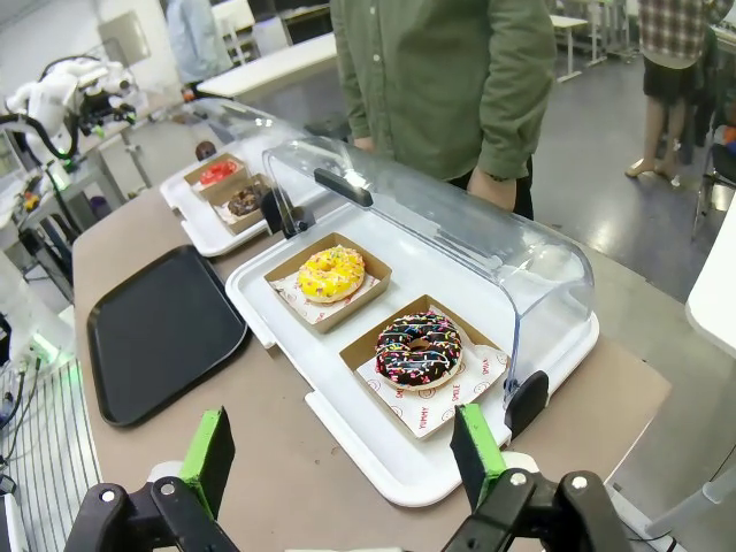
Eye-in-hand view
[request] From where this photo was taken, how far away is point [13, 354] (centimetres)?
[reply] About 74.0 centimetres.
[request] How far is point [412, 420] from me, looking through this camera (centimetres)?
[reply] Point [412, 420] sits about 41.0 centimetres away.
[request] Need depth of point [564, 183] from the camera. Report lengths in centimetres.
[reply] 209.7 centimetres from the camera.
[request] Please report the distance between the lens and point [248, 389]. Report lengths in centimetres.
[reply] About 49.4 centimetres from the camera.
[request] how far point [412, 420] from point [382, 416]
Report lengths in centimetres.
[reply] About 3.5 centimetres, straight-line.
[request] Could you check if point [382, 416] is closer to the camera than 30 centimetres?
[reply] No.
